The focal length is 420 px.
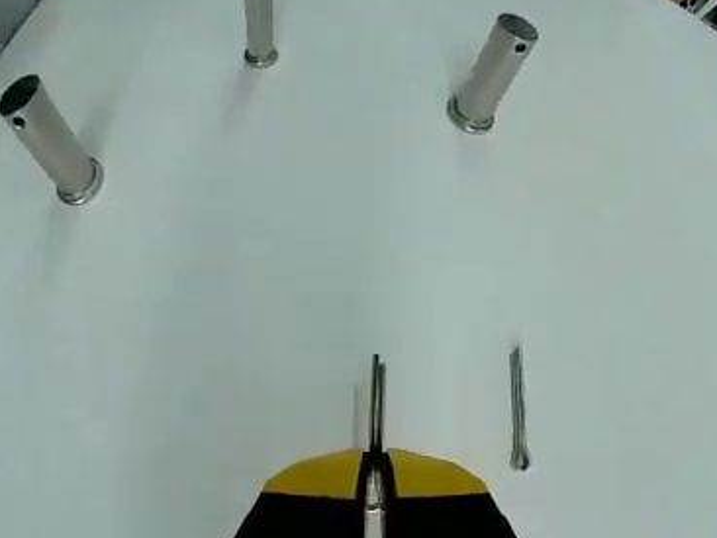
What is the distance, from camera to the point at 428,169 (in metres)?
0.188

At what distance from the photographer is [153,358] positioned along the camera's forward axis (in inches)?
5.52

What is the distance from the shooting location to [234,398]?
0.463 ft

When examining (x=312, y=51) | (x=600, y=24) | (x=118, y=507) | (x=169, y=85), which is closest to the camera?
(x=118, y=507)

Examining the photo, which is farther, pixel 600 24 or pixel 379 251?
pixel 600 24

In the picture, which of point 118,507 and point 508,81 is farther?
point 508,81

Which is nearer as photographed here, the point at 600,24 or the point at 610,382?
the point at 610,382

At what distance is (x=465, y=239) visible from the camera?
17.8 cm

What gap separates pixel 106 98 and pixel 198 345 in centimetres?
14.3

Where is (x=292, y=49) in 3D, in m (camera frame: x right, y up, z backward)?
(-0.036, 0.121, -0.204)

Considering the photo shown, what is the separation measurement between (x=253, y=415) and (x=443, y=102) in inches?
6.95

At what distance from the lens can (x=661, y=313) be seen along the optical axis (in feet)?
0.606

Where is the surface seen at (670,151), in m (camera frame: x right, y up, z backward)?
(0.233, 0.088, -0.237)

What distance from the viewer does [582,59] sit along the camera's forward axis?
0.826 feet

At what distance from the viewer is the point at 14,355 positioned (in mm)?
128

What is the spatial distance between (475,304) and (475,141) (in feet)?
0.282

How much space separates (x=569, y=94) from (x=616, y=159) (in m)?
0.053

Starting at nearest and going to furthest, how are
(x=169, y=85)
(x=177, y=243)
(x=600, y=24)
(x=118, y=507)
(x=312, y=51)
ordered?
(x=118, y=507), (x=177, y=243), (x=169, y=85), (x=312, y=51), (x=600, y=24)

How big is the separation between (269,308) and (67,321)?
8.6 cm

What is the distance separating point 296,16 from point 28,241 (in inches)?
7.61

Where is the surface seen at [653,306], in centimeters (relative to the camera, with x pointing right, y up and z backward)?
(16.1, -2.0, -18.5)

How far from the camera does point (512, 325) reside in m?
0.168

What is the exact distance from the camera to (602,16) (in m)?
0.292
